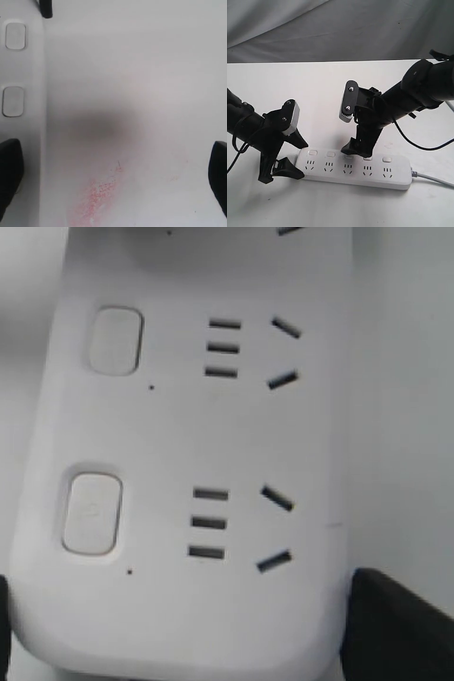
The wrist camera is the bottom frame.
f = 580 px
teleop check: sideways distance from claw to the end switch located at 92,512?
Approximately 0.7 inches to the left.
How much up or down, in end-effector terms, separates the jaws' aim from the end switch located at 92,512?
Roughly 1.1 inches up.
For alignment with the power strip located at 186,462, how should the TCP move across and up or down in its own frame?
Move the gripper 0.0 inches to the right and 1.4 inches up.
